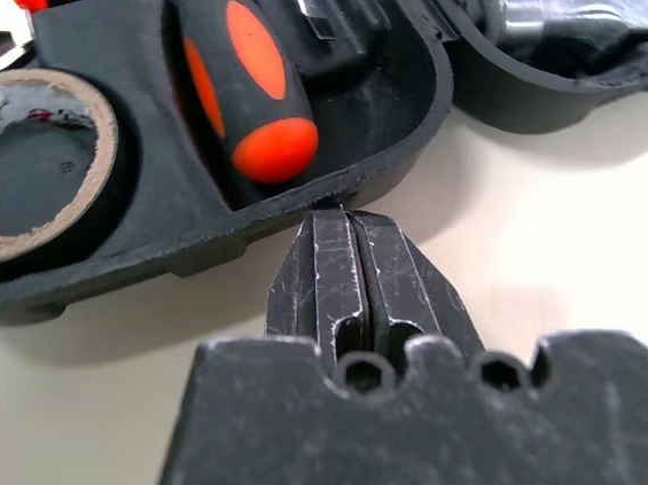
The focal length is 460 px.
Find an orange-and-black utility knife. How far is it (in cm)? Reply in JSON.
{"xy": [246, 80], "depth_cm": 11.0}
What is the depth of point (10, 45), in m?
0.122
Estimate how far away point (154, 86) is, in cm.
11.4
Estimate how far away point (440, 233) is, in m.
0.124
